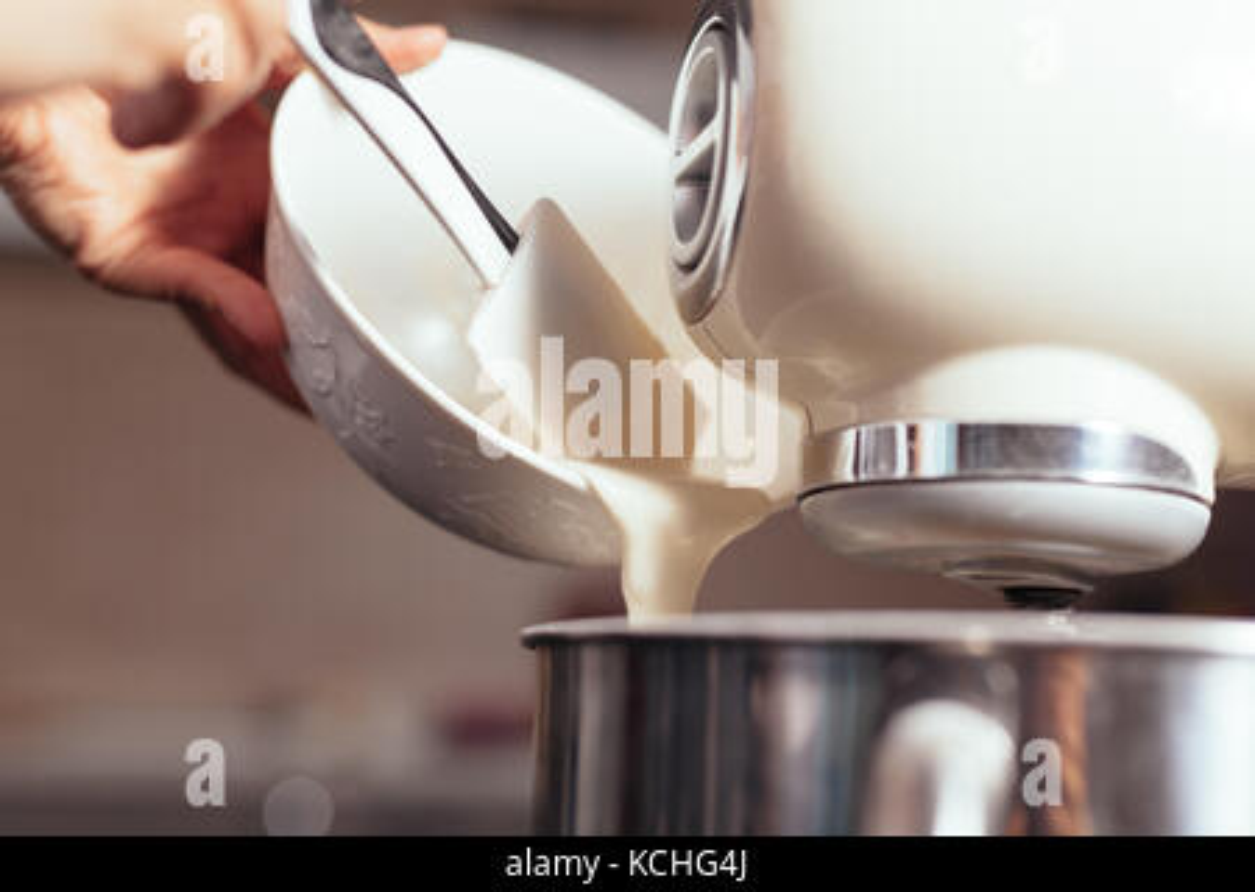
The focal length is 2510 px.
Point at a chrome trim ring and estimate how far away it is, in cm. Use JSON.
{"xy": [999, 455], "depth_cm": 63.5}
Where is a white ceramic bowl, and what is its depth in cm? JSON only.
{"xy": [425, 288], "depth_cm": 86.6}
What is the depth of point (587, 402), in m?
0.78
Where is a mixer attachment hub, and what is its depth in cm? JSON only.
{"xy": [1005, 503], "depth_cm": 63.4}
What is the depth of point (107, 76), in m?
0.89
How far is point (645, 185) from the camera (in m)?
0.88
